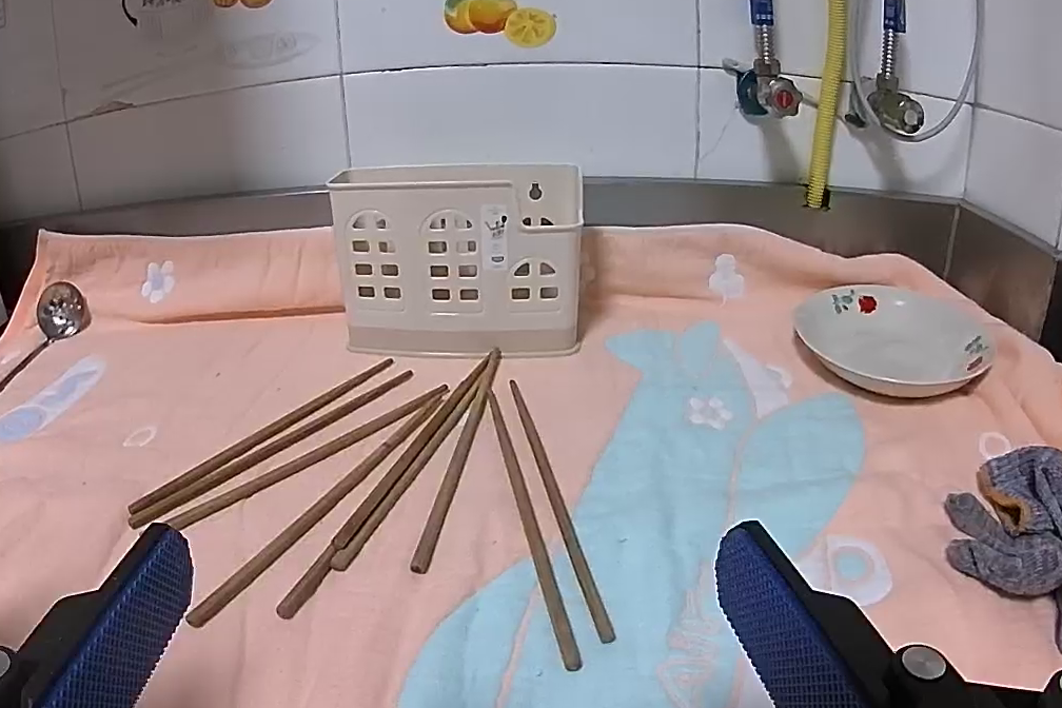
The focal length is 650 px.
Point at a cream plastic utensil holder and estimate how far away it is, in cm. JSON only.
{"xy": [452, 260], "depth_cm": 48.9}
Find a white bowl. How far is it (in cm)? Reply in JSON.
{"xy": [891, 340], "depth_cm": 47.2}
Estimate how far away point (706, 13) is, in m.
0.50
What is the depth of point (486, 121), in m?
0.57
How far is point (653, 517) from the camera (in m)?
0.34
